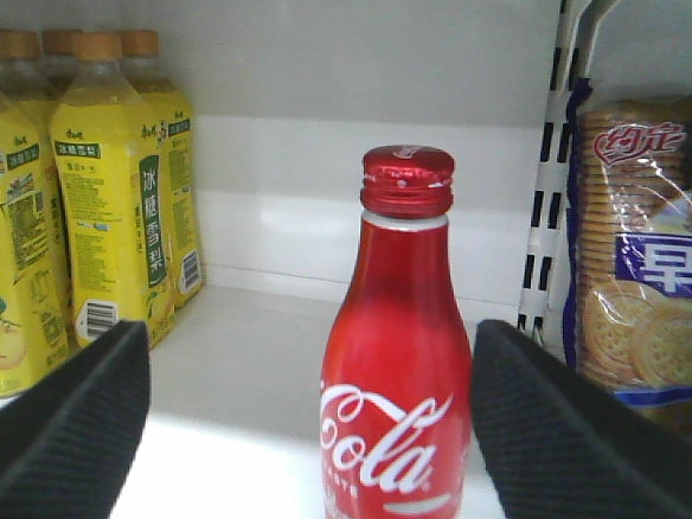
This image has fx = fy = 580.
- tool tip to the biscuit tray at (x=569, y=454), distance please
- 0.053 metres
